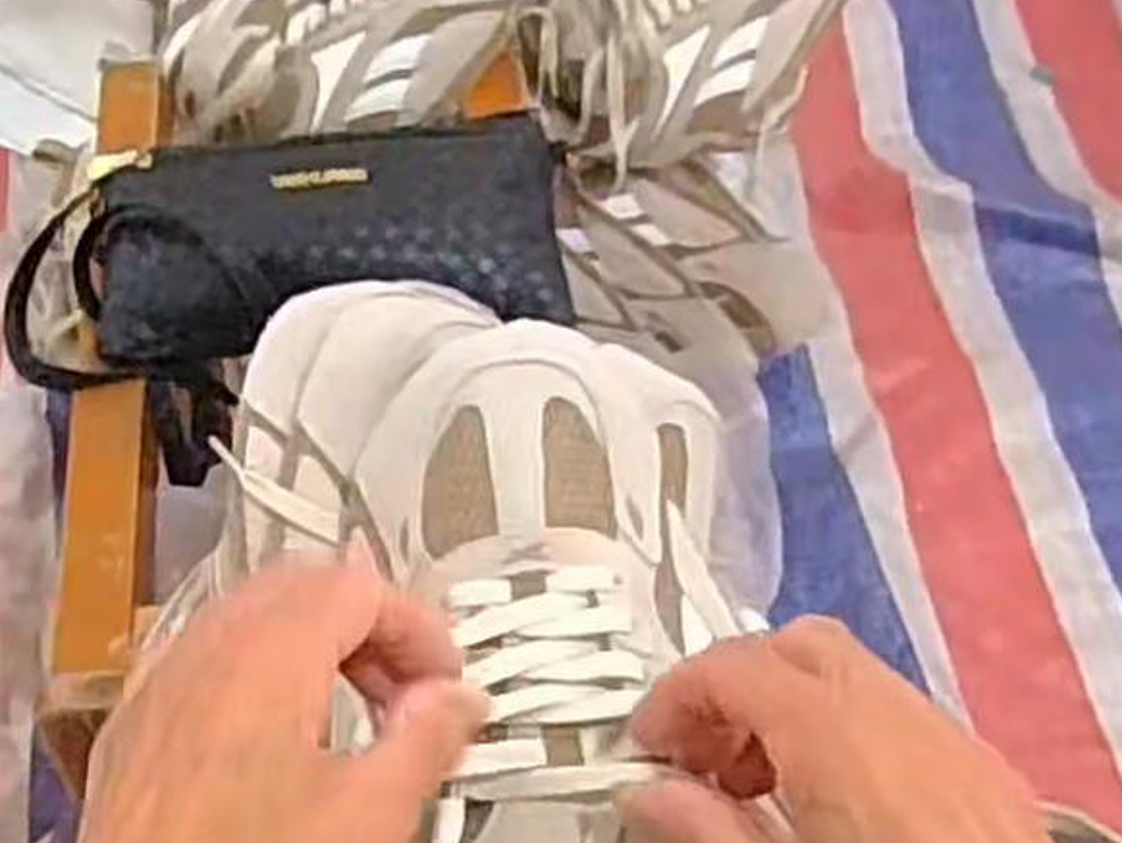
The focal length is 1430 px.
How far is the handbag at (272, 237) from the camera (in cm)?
65.5
